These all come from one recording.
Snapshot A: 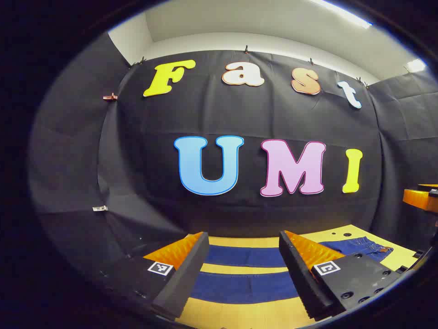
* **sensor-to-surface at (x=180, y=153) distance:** 67.5 centimeters
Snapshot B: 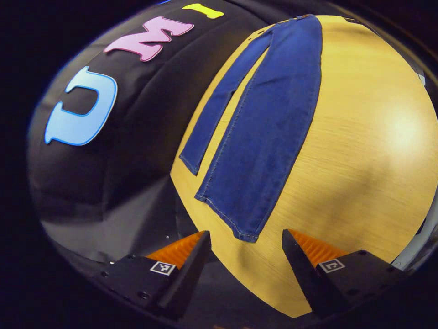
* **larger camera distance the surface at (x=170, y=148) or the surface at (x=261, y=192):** the surface at (x=170, y=148)
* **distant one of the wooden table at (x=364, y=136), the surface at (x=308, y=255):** the wooden table at (x=364, y=136)
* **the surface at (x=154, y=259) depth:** 8.0 centimeters
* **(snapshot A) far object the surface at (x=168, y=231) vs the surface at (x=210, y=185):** the surface at (x=168, y=231)
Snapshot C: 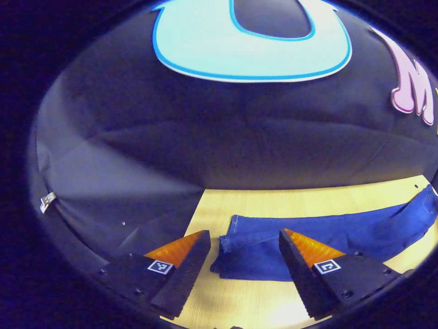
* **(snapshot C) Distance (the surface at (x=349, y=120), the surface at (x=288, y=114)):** 11.6 centimeters
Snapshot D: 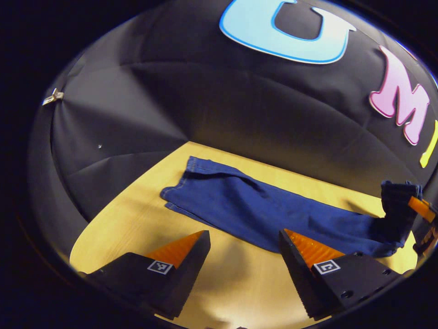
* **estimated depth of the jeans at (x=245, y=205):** 26.3 centimeters
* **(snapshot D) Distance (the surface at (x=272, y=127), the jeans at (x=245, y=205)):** 22.6 centimeters
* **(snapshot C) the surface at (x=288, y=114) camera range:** 19.6 centimeters
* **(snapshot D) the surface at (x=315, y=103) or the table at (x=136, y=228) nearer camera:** the table at (x=136, y=228)
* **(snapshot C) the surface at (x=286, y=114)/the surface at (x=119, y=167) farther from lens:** the surface at (x=119, y=167)
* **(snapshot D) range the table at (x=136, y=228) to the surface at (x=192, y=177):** 17.6 centimeters
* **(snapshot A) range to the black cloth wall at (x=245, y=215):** 69.5 centimeters
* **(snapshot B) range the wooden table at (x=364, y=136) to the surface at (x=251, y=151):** 17.4 centimeters
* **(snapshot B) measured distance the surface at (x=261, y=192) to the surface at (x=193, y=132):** 38.6 centimeters
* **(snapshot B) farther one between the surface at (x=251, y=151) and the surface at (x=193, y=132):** the surface at (x=193, y=132)
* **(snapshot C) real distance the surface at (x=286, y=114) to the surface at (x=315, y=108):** 4.9 centimeters
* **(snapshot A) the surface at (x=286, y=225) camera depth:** 66.2 centimeters
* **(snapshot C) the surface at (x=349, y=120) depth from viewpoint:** 16.4 centimeters
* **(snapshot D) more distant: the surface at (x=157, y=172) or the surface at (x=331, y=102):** the surface at (x=157, y=172)
